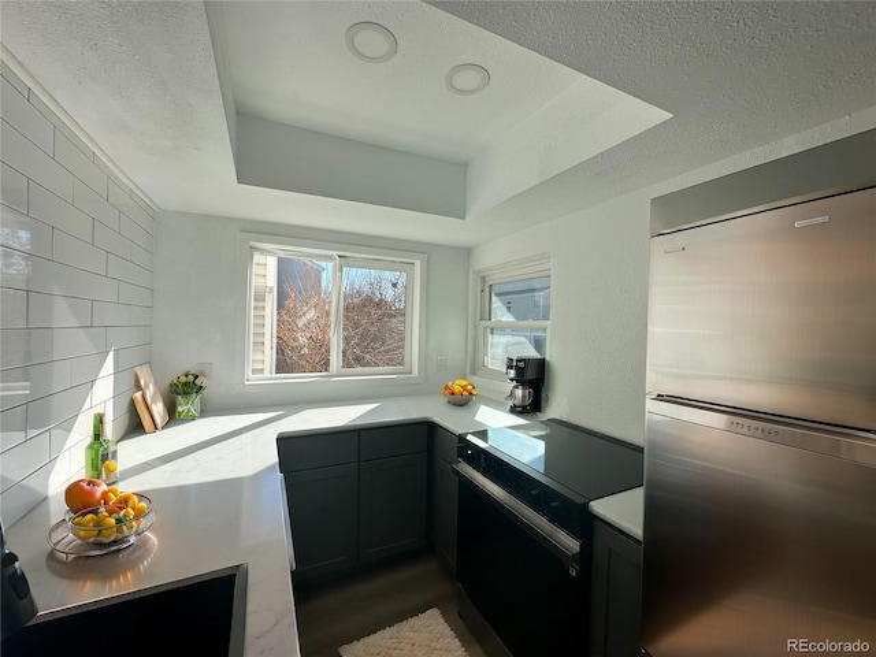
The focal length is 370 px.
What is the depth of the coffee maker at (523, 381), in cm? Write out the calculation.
Endpoints: (526, 356), (526, 413)
Actual size ~ 34.8 cm
Apparent size = 413 - 356 = 57 px
Depth = focal length * actual size / apparent size = 370 * 34.8 / 57 = 225.9 cm
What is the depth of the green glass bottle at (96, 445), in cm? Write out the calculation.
Endpoints: (100, 412), (92, 478)
Actual size ~ 22.3 cm
Apparent size = sqrt((100 - 92)**2 + (478 - 412)**2) = 66 px
Depth = focal length * actual size / apparent size = 370 * 22.3 / 66 = 125.0 cm
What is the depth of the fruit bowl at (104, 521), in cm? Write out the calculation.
Endpoints: (74, 536), (151, 501)
Actual size ~ 21.3 cm
Apparent size = sqrt((151 - 74)**2 + (536 - 501)**2) = 85 px
Depth = focal length * actual size / apparent size = 370 * 21.3 / 85 = 92.7 cm
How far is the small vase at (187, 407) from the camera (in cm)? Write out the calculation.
Endpoints: (175, 407), (200, 407)
Actual size ~ 13.9 cm
Apparent size = 200 - 175 = 25 px
Depth = focal length * actual size / apparent size = 370 * 13.9 / 25 = 205.7 cm
